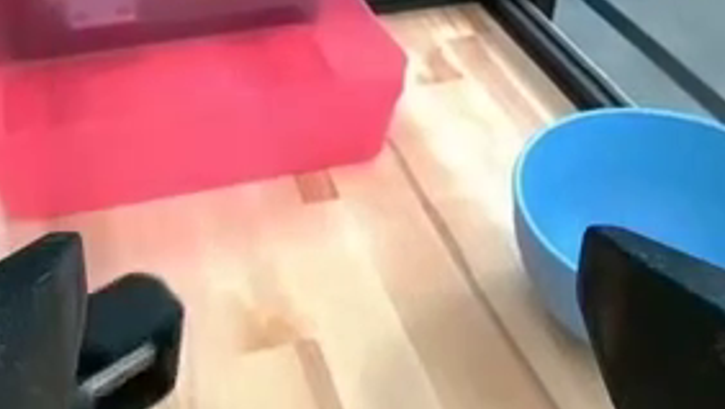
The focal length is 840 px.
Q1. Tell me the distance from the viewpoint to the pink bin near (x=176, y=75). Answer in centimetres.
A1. 58.1 centimetres

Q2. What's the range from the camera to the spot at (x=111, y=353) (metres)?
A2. 0.265 metres

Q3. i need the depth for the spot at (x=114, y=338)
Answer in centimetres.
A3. 26.6 centimetres

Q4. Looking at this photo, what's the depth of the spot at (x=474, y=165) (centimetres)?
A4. 53.3 centimetres

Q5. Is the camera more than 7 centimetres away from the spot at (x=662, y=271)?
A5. yes

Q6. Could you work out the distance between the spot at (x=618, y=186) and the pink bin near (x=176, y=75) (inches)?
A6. 11.9 inches

